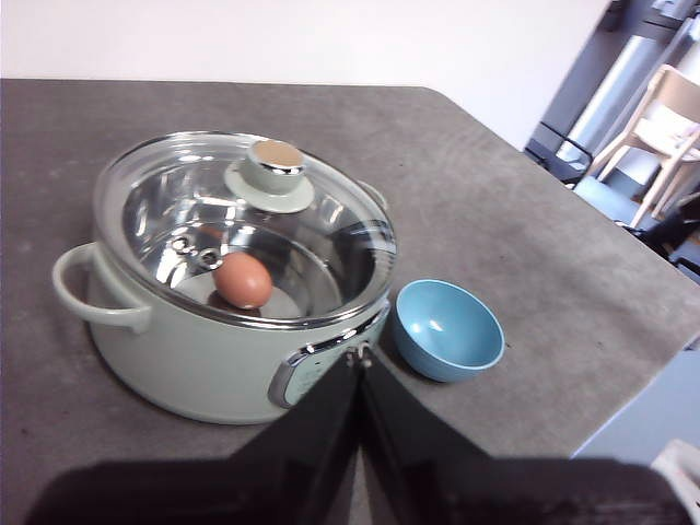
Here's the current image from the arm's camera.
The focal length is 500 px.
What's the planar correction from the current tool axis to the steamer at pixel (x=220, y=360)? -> Left: 92 mm, then down: 106 mm.
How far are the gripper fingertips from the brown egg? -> 304 mm.
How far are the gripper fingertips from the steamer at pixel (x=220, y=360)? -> 224 mm.
